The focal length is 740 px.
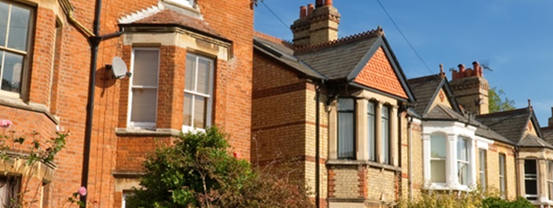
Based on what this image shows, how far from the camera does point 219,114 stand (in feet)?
57.1

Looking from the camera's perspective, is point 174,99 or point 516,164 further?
point 516,164

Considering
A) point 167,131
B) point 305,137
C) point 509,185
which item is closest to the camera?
point 167,131

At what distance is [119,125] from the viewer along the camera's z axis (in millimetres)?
16355

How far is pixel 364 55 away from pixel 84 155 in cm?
992

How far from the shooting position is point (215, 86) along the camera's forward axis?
17518 millimetres

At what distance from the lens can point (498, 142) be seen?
32.3 metres

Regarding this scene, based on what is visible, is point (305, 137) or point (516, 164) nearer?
point (305, 137)

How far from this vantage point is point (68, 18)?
15215 millimetres

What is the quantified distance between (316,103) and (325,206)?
9.72ft

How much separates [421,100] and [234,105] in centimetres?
1218

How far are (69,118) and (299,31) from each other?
43.4 ft

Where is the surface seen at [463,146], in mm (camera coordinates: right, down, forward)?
(7173, 1623, 28156)

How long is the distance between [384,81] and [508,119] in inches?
605

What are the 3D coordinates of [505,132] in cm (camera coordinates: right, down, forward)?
(1099, 137, 3519)

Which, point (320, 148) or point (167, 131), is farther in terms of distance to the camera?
point (320, 148)

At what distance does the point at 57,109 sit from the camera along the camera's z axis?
14842 mm

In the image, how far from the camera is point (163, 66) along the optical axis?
1652cm

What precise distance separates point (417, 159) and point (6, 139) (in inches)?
663

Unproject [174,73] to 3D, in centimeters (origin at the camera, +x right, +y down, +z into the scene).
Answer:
(-227, -67, 1644)

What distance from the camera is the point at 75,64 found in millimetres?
15472

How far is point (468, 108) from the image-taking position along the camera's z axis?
3628cm

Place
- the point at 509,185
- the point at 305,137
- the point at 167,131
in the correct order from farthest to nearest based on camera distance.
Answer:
the point at 509,185, the point at 305,137, the point at 167,131
